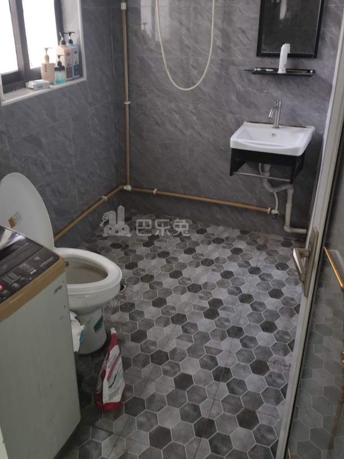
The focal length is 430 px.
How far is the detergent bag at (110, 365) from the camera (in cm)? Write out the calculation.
Edge pixels: (115, 330), (105, 411)
Real size ≈ 32.7 cm
Size in pixels = √((115 − 105)² + (411 − 330)²) = 82 px
Depth = focal length × real size ÷ size in pixels = 430 × 32.7 ÷ 82 = 171.5 cm
